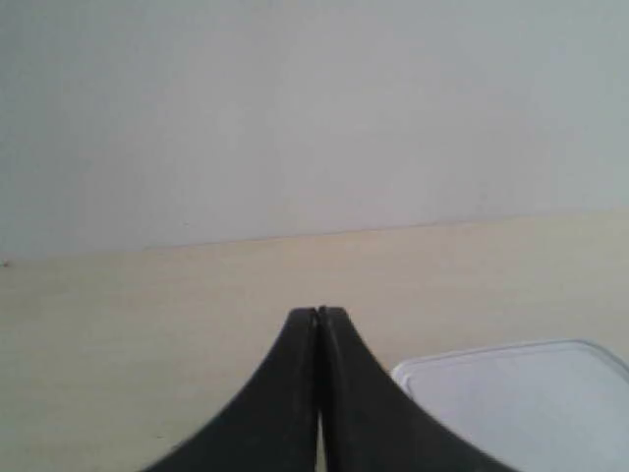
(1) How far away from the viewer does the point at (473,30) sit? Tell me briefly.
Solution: About 63.2 cm.
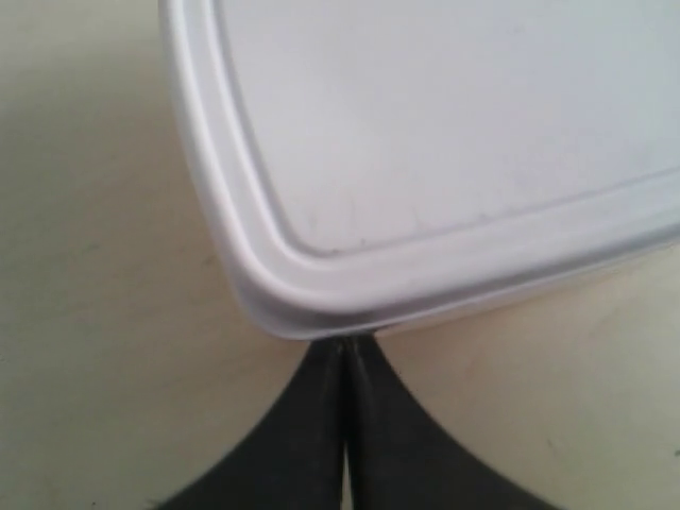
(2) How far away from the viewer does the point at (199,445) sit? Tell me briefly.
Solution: About 15.5 cm.
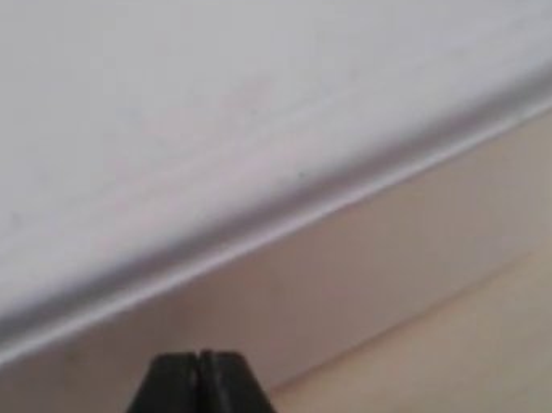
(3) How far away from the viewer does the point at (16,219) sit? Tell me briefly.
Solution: About 10.5 cm.
